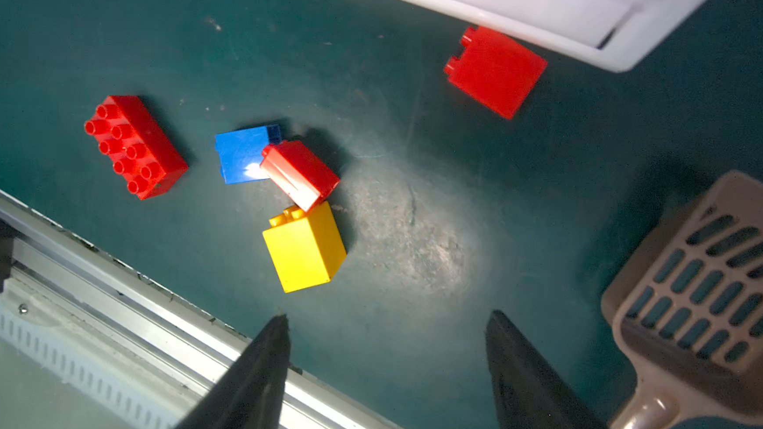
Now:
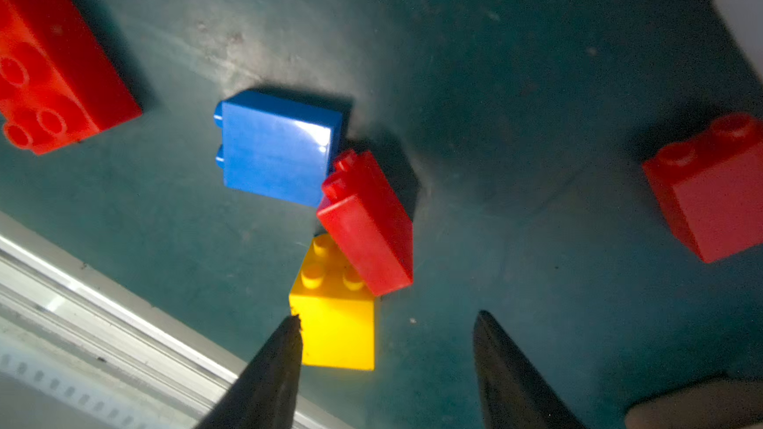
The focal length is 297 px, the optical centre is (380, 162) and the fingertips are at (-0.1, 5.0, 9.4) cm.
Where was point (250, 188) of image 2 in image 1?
[238, 180]
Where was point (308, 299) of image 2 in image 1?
[273, 230]
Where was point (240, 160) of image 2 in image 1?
[229, 164]
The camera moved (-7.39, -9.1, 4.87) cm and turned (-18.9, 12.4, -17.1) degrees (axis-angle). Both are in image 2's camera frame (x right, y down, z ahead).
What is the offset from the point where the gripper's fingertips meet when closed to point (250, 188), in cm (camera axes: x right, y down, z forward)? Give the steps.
Match in image 1: (238, 180)
Lens distortion: small
With the camera's turn undone = (238, 180) rotated by (18.9, -12.4, 17.1) degrees = (153, 12)
Disparity in y = 12 - 188 = -176 px
Pixels from centre = 12 - 162 = -150 px
Depth = (focal length * move down - pixels from centre * move ahead) / disparity = (297 * (-9.1) - (-150) * 4.87) / (-176) = (-2702.7 - (-730.5)) / (-176) = -1972.2 / (-176) = 11.2 cm
Right of the camera = (x - centre x) * depth / focal length = (250 - 380) * 11.2 / 297 = -4.9 cm
Down from the camera = (y - centre y) * depth / focal length = (188 - 162) * 11.2 / 297 = 1.0 cm
Offset = (right, down, depth) - fingertips = (-4.9, 1.0, 11.2) - (-0.1, 5.0, 9.4) = (-4.8, -4.0, 1.8) cm
If I closed now, would that point be between the fingertips? no
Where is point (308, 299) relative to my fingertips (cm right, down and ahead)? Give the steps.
Match in image 1: (273, 230)
Lens distortion: small
With the camera's turn undone = (273, 230) rotated by (18.9, -12.4, 17.1) degrees = (191, 85)
Disparity in y = 85 - 299 = -214 px
Pixels from centre = 85 - 162 = -77 px
Depth = (focal length * move down - pixels from centre * move ahead) / disparity = (297 * (-9.1) - (-77) * 4.87) / (-214) = (-2702.7 - (-374.99)) / (-214) = -2327.71 / (-214) = 10.9 cm
Right of the camera ≈ -2.6 cm
Down from the camera ≈ 4.7 cm
Offset = (right, down, depth) - fingertips = (-2.6, 4.7, 10.9) - (-0.1, 5.0, 9.4) = (-2.5, -0.3, 1.5) cm
If I closed now, would that point be between the fingertips? maybe
